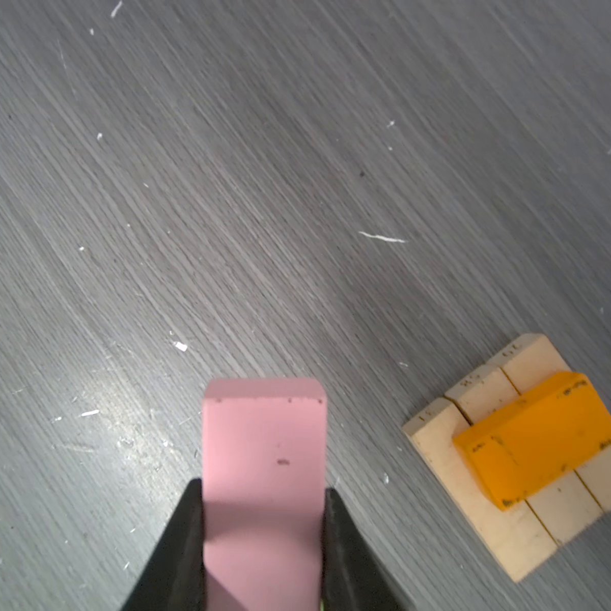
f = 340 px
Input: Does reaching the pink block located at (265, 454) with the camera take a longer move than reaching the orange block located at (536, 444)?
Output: no
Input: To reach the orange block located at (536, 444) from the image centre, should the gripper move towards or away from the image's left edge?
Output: away from
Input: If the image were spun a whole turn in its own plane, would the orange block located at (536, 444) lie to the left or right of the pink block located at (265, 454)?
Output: right
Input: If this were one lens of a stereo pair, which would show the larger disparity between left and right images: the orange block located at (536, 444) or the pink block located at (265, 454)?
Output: the pink block
